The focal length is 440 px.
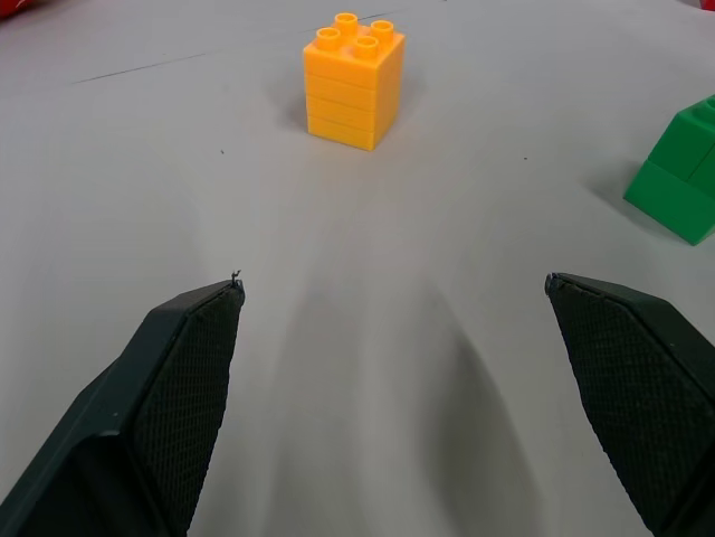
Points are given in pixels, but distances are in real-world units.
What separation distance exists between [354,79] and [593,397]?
0.449ft

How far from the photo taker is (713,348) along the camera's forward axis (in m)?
0.06

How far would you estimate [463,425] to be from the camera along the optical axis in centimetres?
11.5

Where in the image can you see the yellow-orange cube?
(354, 78)

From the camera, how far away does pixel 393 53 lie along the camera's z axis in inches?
6.82

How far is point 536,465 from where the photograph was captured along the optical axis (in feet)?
0.36

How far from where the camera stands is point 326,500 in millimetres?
104

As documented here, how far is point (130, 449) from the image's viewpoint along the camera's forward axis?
0.182 feet

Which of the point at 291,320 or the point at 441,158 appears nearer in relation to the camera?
the point at 291,320

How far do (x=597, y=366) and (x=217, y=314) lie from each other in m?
0.07

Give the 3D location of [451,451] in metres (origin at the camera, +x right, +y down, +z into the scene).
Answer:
(0.024, 0.046, 0.111)

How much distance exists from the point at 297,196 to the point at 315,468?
10.2 centimetres

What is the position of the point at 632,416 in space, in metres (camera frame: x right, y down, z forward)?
(0.044, 0.024, 0.070)

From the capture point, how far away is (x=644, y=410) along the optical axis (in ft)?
0.22

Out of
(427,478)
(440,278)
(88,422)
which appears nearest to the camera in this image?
(88,422)

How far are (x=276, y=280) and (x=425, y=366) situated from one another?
0.06 metres

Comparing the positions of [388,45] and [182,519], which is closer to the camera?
[182,519]

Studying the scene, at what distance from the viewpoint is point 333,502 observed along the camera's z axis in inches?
4.09
